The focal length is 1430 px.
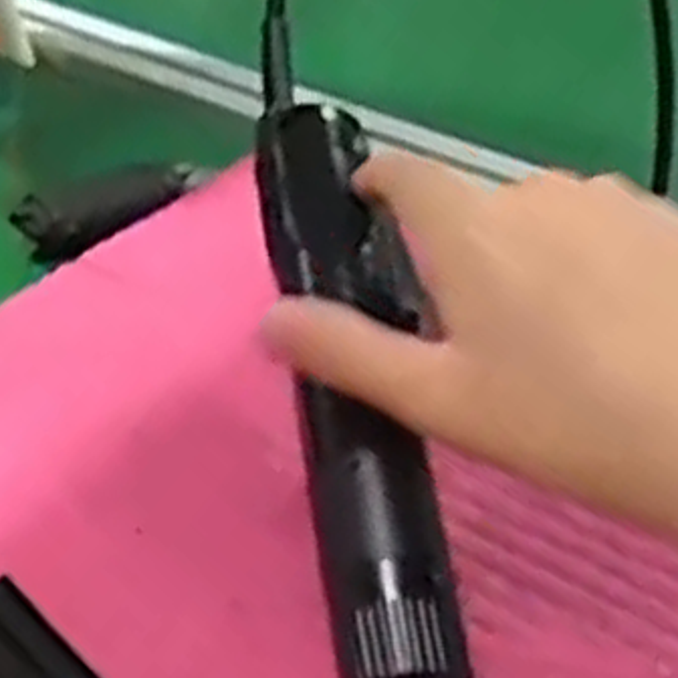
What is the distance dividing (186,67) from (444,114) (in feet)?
3.237

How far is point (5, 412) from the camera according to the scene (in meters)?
0.473

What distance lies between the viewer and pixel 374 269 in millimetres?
434

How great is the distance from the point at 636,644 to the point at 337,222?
5.76 inches

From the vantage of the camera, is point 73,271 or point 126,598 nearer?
point 126,598

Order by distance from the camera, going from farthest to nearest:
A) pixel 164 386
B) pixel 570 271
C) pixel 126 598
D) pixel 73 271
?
1. pixel 73 271
2. pixel 164 386
3. pixel 126 598
4. pixel 570 271

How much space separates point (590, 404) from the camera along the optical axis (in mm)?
360

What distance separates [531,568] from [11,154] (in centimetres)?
36.6

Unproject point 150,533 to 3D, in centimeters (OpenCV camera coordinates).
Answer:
(-5.7, 5.8, 43.4)

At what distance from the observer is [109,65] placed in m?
0.714

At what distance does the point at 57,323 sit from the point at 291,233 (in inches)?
4.35

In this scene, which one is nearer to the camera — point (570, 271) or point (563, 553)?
point (570, 271)

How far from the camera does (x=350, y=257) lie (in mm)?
437

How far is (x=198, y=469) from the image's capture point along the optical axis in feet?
1.494

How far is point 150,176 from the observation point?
1.904 ft

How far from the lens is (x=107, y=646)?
0.398 metres

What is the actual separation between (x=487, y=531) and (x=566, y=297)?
10.6cm

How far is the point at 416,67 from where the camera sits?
1.658 meters

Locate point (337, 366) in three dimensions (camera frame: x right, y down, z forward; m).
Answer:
(0.000, 0.007, 0.387)

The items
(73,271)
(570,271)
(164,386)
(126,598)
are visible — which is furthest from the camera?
(73,271)

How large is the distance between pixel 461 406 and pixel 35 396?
6.77 inches

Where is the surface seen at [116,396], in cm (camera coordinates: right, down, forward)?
(-7.5, 1.9, 48.2)
